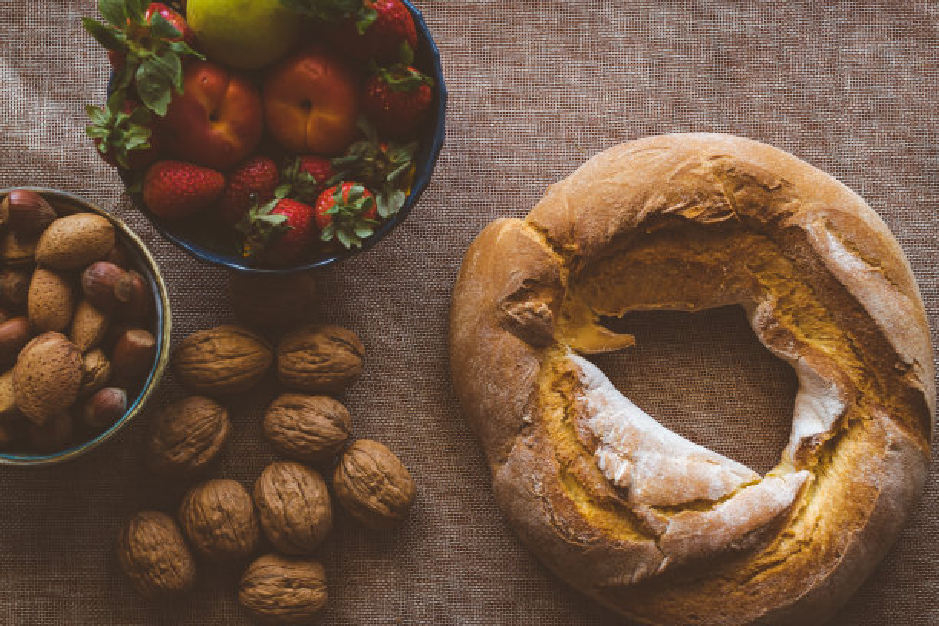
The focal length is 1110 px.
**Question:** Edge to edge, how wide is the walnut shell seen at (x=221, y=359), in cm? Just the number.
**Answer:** 2.9

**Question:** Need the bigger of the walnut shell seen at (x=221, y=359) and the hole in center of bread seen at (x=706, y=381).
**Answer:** hole in center of bread

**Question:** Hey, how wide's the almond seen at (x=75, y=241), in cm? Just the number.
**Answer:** 2.1

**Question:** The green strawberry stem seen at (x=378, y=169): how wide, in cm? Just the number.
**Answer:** 3.0

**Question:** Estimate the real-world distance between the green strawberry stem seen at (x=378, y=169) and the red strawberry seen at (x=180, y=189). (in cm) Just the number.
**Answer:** 7.8

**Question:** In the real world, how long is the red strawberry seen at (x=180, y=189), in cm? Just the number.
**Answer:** 3.2

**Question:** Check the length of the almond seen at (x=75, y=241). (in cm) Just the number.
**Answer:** 3.3

